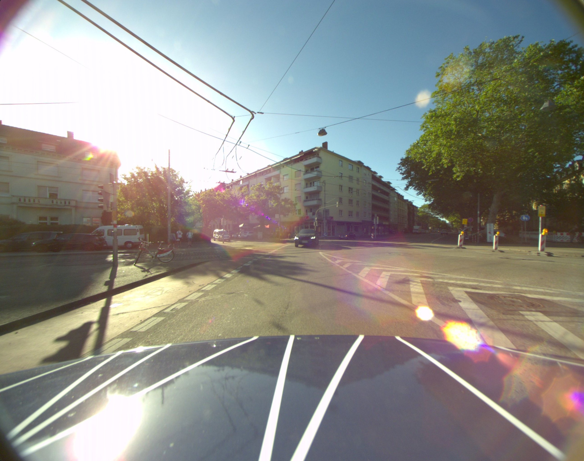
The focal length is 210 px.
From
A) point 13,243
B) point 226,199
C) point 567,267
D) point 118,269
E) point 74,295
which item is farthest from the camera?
point 226,199

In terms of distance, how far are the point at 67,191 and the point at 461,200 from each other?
7285 centimetres

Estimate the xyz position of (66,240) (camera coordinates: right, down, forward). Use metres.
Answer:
(-16.88, 0.60, 15.28)

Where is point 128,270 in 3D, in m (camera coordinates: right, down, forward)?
(-6.29, 1.45, 7.82)

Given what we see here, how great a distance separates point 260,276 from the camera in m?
7.23

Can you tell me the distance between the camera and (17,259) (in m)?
11.6

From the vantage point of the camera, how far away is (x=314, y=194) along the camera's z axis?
3929cm

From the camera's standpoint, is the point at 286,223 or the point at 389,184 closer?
the point at 286,223

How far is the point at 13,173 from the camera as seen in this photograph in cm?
2793

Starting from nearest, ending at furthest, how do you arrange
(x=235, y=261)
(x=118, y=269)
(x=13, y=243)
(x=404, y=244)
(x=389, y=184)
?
1. (x=118, y=269)
2. (x=235, y=261)
3. (x=404, y=244)
4. (x=13, y=243)
5. (x=389, y=184)

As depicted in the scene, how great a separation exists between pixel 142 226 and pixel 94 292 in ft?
60.8

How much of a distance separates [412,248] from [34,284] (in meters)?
15.8

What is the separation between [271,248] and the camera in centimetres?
1846

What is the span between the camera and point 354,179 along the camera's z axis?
47.6 metres

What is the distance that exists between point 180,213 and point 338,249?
2546 centimetres

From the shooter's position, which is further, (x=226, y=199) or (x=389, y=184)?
(x=389, y=184)

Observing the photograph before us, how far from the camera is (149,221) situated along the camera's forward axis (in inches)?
993

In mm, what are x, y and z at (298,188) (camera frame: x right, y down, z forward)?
(1200, -9232, 42779)

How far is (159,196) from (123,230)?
26.0ft

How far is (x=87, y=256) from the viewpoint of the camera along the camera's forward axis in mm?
12938

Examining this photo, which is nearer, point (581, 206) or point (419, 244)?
point (419, 244)

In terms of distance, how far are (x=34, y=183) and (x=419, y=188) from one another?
197 feet

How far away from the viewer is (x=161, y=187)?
84.5 feet
